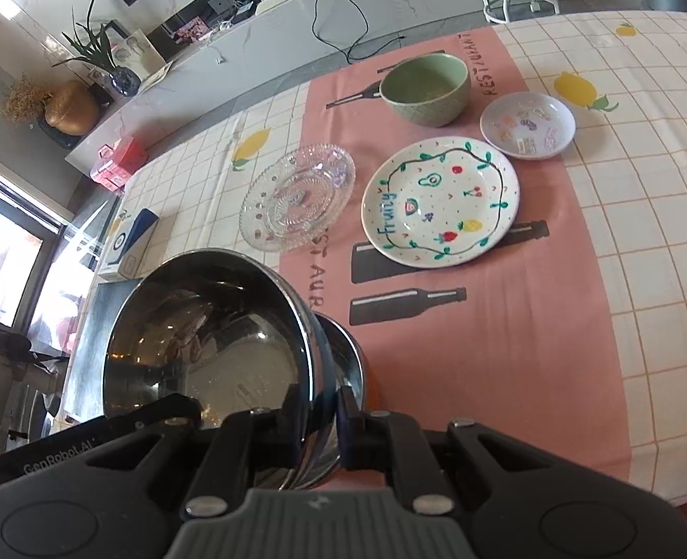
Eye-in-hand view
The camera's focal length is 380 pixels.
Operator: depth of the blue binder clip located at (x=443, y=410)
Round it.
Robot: No blue binder clip in view, so I can't say.
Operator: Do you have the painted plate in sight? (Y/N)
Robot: Y
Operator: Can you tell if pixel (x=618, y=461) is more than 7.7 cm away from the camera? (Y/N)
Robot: Y
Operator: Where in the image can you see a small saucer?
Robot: (x=528, y=126)
